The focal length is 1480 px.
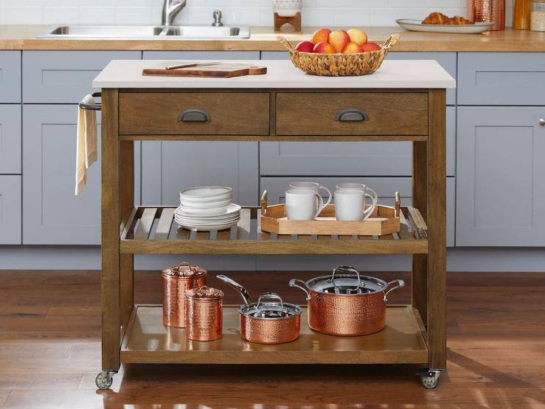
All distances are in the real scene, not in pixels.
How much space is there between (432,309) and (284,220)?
0.51m

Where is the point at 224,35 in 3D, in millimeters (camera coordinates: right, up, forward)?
(-219, 770, 6736)

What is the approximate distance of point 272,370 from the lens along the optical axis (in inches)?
182

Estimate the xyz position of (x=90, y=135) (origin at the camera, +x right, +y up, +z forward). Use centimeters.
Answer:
(-55, 21, 446)

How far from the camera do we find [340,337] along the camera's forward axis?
4560 millimetres

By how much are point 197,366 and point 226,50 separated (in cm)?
173

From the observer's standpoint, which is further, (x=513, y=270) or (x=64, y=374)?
(x=513, y=270)

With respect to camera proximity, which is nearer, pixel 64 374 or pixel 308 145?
pixel 64 374

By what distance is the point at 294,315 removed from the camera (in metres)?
4.50

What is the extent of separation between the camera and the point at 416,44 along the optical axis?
5.92 metres

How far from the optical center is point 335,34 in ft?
14.4

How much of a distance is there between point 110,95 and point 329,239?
0.76 m

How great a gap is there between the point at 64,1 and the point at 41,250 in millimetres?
1281

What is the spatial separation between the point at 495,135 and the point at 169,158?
1.35 meters

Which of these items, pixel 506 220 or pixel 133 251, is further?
pixel 506 220

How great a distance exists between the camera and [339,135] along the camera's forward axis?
4.25 m

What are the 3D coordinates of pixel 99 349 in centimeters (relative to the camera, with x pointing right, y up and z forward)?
(-57, -48, 489)

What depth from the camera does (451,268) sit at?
638 centimetres

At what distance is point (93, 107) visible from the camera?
4.27m

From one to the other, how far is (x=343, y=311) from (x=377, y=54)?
31.6 inches

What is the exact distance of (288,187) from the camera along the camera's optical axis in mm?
6153
